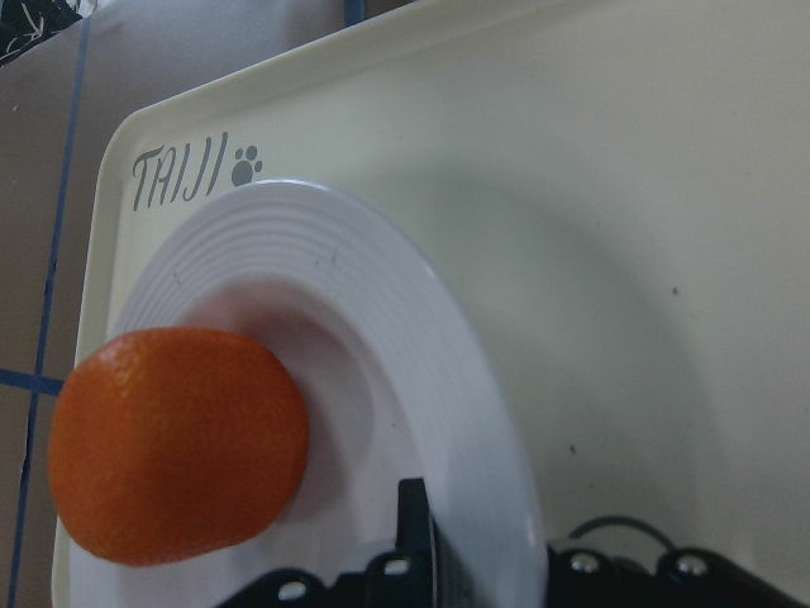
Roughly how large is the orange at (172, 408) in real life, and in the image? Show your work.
True span ≈ 6.6 cm
Opposite edges: (161, 329), (193, 554)
Span in the image = √((193 - 161)² + (554 - 329)²) = 227 px
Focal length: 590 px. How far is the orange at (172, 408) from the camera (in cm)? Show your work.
Distance = focal length × true span / span in the image = 590 × 6.6 / 227 = 17.2 cm
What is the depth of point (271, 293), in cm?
18.0
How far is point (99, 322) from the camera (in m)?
0.311
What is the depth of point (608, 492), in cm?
15.2
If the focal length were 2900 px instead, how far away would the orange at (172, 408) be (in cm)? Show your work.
Distance = focal length × true span / span in the image = 2900 × 6.6 / 227 = 84.3 cm
